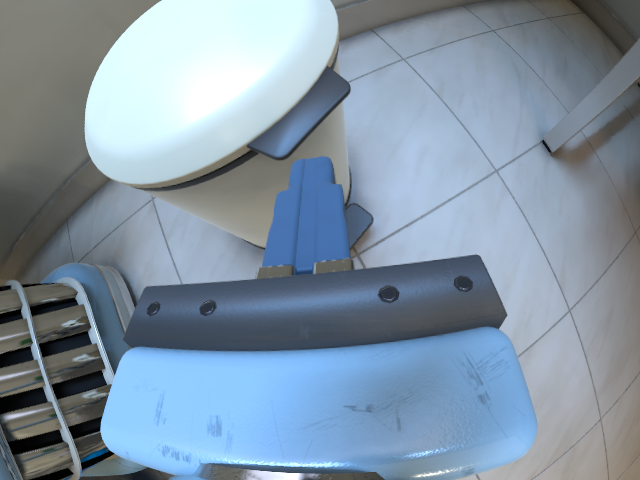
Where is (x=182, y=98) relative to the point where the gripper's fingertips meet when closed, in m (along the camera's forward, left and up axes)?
(0.002, 0.084, 0.057)

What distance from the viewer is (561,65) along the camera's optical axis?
51.2 centimetres

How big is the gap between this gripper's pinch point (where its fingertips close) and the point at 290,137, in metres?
0.035

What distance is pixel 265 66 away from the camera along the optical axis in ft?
0.502

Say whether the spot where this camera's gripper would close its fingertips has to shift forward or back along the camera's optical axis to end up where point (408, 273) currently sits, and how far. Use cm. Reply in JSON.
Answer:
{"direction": "back", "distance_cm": 8.5}

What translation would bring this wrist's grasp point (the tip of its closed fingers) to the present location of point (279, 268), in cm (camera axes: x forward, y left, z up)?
(-6.6, 1.0, -3.9)

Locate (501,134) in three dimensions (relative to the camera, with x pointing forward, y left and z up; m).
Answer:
(0.504, -0.385, 0.224)

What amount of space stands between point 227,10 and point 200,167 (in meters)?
0.120

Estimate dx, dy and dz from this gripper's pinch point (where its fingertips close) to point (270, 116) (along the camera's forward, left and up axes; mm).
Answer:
(12, 27, 43)

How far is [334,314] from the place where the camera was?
0.060m

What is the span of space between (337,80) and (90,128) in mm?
198

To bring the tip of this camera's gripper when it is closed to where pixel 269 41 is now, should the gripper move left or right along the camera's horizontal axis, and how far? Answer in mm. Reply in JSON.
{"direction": "left", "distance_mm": 30}

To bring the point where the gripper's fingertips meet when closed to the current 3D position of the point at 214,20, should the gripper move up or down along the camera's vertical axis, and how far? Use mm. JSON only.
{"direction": "up", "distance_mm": 123}

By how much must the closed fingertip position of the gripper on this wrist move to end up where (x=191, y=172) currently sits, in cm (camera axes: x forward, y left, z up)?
(1.6, 7.8, 1.1)

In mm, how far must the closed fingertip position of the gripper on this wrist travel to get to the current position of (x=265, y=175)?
80

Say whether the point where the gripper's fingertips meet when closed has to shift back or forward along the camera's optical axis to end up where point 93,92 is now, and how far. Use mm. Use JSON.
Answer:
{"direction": "forward", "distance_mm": 27}

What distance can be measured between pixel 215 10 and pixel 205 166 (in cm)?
12.3

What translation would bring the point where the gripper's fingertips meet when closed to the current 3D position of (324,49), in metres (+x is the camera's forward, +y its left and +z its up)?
(0.016, -0.005, 0.097)

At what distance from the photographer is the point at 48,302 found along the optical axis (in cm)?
32.7

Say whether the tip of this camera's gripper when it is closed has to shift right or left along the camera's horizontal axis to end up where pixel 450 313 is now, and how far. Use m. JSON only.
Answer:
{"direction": "right", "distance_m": 0.030}
